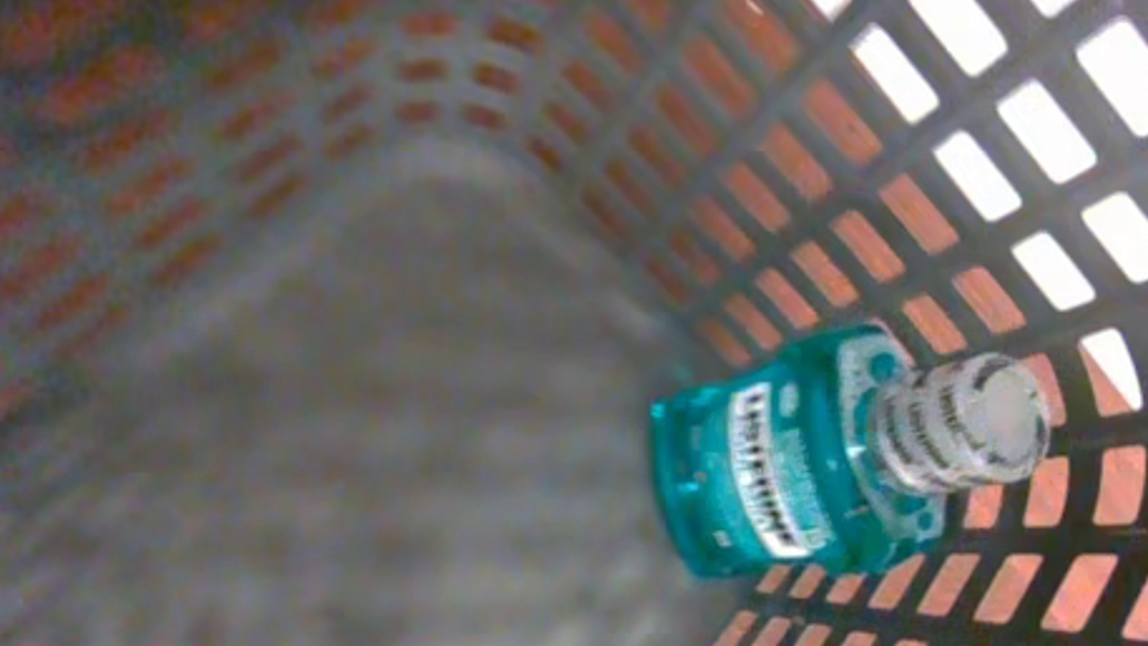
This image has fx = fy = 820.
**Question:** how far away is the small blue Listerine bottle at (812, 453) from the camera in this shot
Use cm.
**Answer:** 23.4

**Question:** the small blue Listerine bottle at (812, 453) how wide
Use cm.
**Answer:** 6.9

